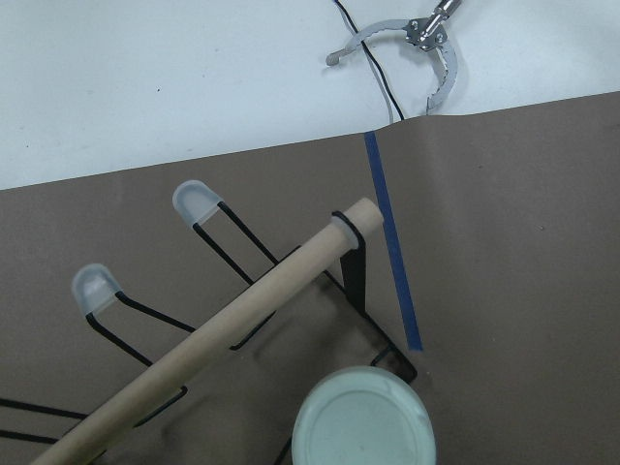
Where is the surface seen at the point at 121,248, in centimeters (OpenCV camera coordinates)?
(-16.4, 1.2, 39.2)

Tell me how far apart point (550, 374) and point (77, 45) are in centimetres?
68.5

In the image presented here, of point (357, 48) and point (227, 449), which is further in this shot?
point (357, 48)

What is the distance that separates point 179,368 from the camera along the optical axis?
0.173 m

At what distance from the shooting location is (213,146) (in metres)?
0.548

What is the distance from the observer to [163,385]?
0.562 ft

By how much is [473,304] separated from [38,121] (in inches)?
22.36

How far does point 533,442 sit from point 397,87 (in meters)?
0.410

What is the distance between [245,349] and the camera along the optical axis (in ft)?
1.147

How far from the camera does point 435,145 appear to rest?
0.402 m

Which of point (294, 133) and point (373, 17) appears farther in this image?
point (373, 17)

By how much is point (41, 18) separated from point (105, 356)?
21.65 inches

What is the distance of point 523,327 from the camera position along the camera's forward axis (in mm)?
342

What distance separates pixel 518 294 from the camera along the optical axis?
352 millimetres

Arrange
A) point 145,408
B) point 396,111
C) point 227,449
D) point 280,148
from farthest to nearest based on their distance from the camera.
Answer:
point 396,111, point 280,148, point 227,449, point 145,408

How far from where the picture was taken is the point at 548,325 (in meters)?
0.342

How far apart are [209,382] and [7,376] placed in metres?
0.167

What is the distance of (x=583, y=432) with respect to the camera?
31.4cm

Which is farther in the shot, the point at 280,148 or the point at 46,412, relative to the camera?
the point at 280,148

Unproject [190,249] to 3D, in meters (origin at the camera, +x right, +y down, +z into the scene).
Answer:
(-0.103, 0.012, 0.386)

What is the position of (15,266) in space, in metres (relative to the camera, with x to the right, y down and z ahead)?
(-0.258, 0.028, 0.394)

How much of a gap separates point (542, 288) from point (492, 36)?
0.374 m

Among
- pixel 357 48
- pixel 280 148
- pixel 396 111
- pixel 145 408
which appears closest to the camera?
pixel 145 408
